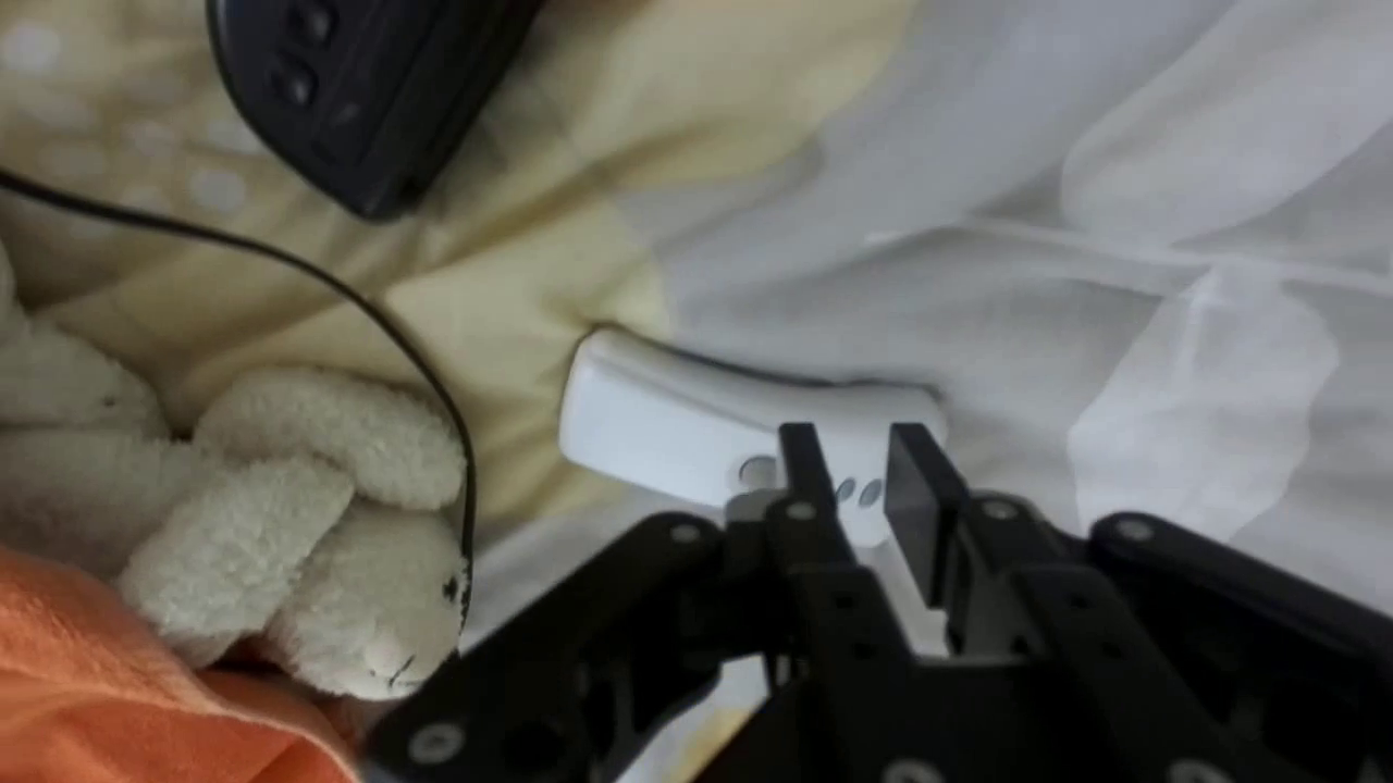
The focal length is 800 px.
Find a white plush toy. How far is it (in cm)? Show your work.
Location: (359, 544)
Edge pixels: (160, 634), (255, 372)
Apparent span = sqrt((255 - 160)^2 + (634 - 372)^2) = 279 px
Physical span ≈ 7.7 cm
Depth = focal length * physical span / apparent span = 800 * 7.7 / 279 = 22.1 cm
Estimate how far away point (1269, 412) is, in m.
0.297
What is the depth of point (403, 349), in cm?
24.7
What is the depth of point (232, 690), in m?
0.240
